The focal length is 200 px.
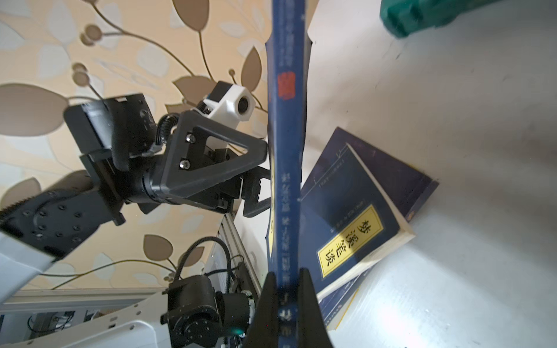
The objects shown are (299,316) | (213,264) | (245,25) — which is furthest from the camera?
(213,264)

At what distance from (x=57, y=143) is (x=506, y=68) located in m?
0.732

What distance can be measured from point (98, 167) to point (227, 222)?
0.451 m

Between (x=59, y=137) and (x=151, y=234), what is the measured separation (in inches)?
11.93

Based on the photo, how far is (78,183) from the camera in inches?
8.41

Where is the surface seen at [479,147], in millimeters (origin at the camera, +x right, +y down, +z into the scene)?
(182, -23, 173)

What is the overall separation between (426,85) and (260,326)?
0.280 metres

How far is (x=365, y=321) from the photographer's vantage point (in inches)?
8.55

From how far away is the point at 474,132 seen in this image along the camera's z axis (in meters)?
0.179

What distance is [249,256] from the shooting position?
0.469 meters

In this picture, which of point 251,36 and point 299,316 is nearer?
point 299,316

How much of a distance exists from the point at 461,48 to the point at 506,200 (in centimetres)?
15.5

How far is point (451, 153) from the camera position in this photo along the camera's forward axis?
0.190 m

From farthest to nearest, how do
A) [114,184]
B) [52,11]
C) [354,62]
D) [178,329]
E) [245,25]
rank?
[245,25], [52,11], [354,62], [178,329], [114,184]

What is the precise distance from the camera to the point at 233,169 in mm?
158

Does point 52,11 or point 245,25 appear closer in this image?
point 52,11

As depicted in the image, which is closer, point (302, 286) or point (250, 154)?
point (302, 286)

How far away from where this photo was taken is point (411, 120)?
22.9 centimetres

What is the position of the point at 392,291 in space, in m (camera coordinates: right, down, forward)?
(0.118, 0.113, 0.203)

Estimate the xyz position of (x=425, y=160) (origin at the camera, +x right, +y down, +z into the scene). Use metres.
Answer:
(0.158, -0.014, 0.207)

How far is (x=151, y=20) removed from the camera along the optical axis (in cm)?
43.6

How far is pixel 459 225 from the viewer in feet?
0.565

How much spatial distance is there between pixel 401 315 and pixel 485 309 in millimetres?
66
